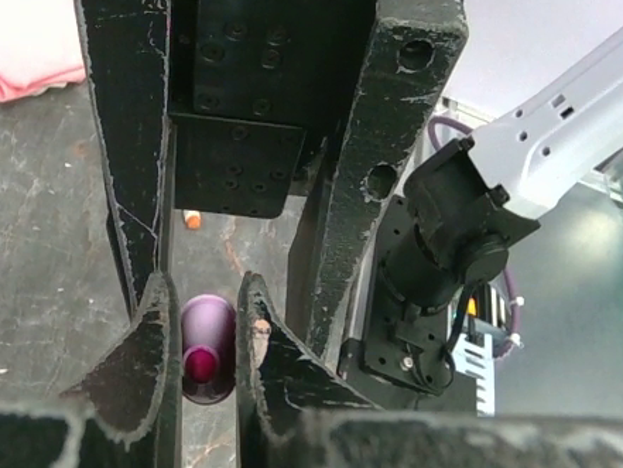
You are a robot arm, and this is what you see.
Q: what depth is point (536, 379) at
Reply in plain English.
A: From where the picture was taken, point (536, 379) is about 556mm away.
Q: how far is point (127, 355) from point (557, 243) in real life
Reply in plain English.
A: The actual distance between point (557, 243) and point (127, 355) is close to 657mm.
Q: distance point (536, 379) and point (19, 277)
Reply in plain English.
A: The segment joining point (536, 379) and point (19, 277) has a length of 433mm.
Q: Estimate how far from the lens point (543, 133) is. Reply in plain English.
A: The range from the camera to point (543, 133) is 416mm.
Q: Find the depth of point (19, 277). Reply in plain English.
A: Relative to the camera, point (19, 277) sits at a depth of 423mm.
Q: How long would a straight line from point (178, 151) to point (331, 34) be? Reply in plain English.
A: As the crow flies, point (178, 151) to point (331, 34) is 50mm.
Q: Please verify whether the lens is less than 90mm from point (178, 151). Answer yes or no.
A: no
